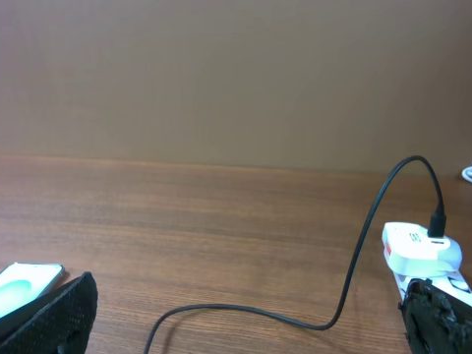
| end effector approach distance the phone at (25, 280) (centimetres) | 19.3 |
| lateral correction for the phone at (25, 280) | left |
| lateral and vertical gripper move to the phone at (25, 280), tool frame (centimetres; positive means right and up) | (-24.8, -17.6) |
